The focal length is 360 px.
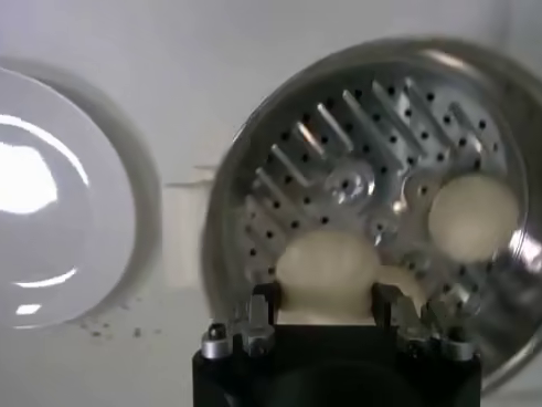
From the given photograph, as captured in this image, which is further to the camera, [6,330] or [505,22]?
[6,330]

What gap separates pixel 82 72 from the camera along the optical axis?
43.1 centimetres

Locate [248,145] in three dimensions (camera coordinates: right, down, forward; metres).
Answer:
(-0.017, -0.048, 0.304)

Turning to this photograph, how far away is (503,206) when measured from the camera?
0.909ft

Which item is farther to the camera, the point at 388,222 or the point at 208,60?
the point at 208,60

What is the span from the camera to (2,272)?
0.497 meters

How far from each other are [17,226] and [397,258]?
459mm

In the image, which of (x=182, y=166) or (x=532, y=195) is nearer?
(x=532, y=195)

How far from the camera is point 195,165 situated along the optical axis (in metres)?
0.458

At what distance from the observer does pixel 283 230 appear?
33.0 centimetres

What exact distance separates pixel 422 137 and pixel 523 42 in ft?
0.833

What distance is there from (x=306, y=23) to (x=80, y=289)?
43.6 centimetres

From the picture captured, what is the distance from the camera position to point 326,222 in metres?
0.330

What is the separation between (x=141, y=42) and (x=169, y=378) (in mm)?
448

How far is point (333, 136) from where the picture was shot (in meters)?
0.306

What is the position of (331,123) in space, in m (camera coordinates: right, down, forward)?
(0.052, -0.068, 0.304)

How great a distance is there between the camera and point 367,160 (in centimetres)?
31.2

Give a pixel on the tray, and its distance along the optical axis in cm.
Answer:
(393, 144), 30.8 cm
